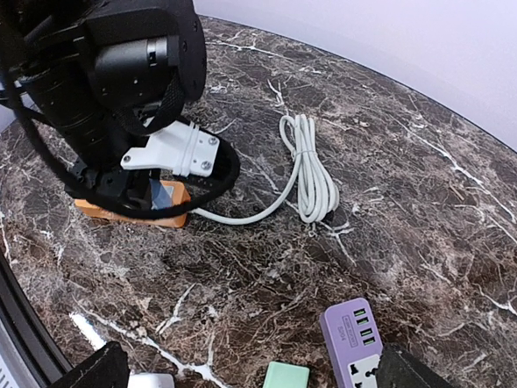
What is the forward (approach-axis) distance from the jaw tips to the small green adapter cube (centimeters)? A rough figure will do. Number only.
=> 9
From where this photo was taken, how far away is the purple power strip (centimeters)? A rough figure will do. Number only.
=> 27
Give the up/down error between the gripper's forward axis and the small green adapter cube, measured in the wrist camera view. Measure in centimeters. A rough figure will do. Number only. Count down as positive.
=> 17
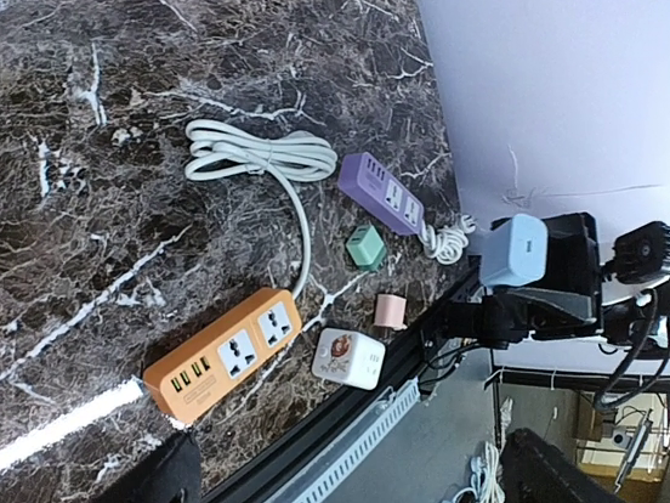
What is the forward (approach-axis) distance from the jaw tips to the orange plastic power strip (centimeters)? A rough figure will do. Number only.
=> 19
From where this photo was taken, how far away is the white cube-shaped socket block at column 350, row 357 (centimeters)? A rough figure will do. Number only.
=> 43
